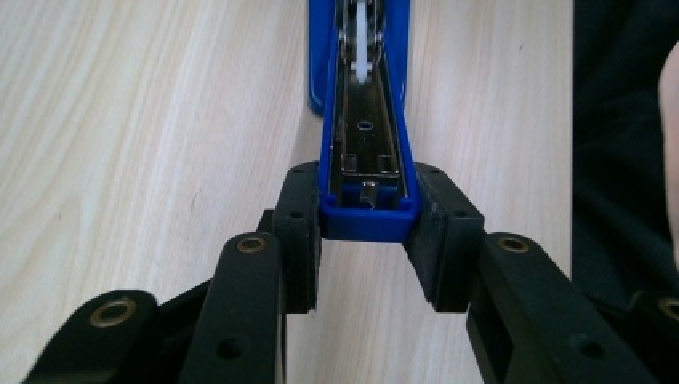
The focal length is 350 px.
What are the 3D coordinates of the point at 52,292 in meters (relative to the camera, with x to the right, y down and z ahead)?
(-0.132, 0.046, 0.159)

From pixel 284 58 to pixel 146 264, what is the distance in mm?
125

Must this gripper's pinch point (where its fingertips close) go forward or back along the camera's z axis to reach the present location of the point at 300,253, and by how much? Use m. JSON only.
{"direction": "back", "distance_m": 0.037}

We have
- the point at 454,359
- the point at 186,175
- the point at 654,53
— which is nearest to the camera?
the point at 454,359

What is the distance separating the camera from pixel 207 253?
16.3 centimetres

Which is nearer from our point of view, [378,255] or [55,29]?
[378,255]

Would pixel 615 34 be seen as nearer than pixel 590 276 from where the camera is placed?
No

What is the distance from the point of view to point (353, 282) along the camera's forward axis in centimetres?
15.8

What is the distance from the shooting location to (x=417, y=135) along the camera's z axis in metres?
0.176

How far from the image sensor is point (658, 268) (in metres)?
0.172

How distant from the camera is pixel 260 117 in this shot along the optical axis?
18.0 cm

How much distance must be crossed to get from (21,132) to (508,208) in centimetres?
24.9

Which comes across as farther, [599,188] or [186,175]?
[599,188]

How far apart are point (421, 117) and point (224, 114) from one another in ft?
0.334

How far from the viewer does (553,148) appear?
0.174 metres

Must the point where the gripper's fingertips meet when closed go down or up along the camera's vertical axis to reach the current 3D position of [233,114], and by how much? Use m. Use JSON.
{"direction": "up", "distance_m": 0.042}

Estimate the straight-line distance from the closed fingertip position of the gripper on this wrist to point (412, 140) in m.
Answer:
0.075

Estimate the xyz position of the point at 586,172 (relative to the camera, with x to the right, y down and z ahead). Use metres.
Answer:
(0.143, -0.012, 0.199)

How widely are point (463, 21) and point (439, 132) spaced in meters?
0.070

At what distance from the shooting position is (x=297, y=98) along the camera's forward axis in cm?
18.2

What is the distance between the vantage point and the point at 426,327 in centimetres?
15.3

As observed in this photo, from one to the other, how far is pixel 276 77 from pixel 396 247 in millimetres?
108

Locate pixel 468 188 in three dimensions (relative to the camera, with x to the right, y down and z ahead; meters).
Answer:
(0.062, -0.002, 0.169)

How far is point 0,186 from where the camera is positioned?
171 millimetres

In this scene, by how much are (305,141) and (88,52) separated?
0.436ft

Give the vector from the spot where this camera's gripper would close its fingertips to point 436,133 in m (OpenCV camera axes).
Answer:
(0.039, -0.032, 0.065)

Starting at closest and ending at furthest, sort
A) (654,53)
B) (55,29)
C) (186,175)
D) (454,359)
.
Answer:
(454,359)
(186,175)
(55,29)
(654,53)
